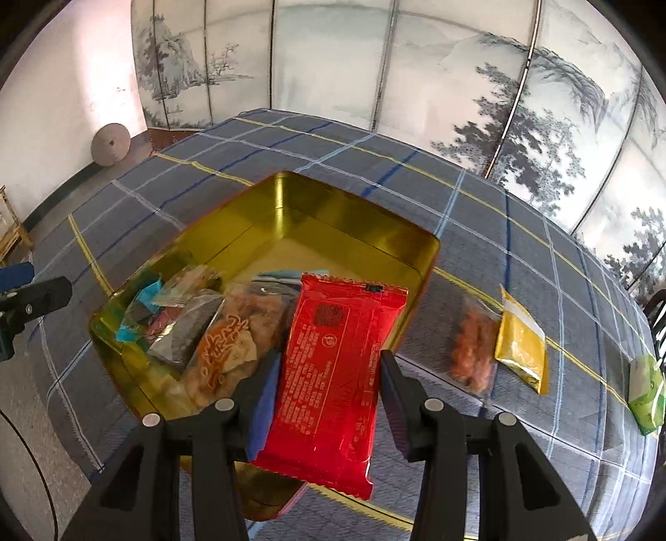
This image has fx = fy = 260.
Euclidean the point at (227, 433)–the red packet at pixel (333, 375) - 5.4 centimetres
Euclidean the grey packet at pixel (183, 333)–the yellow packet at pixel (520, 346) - 25.4 centimetres
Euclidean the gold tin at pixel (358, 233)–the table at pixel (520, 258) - 23.9 centimetres
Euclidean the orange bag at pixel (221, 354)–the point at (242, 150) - 38.7 centimetres
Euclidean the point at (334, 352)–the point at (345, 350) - 0.5 centimetres
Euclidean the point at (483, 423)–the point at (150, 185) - 45.6 centimetres
